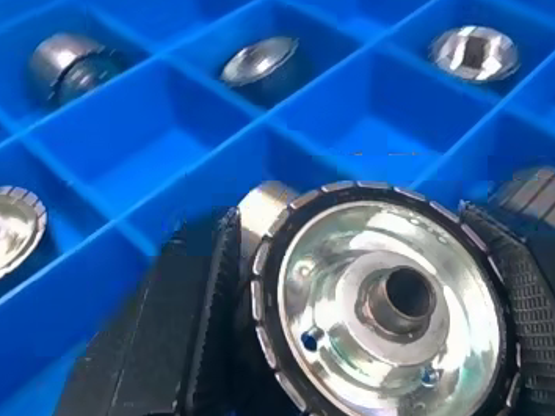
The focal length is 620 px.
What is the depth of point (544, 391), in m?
0.07
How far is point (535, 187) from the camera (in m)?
0.18
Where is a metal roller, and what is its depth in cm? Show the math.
Pixel: (378, 366)
Edges: (237, 331), (510, 331)
Size in pixels = 510 - 237 = 273 px
True size ~ 3.4 cm
Depth = focal length * true size / size in pixels = 620 * 3.4 / 273 = 7.7 cm
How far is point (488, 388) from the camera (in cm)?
7.3
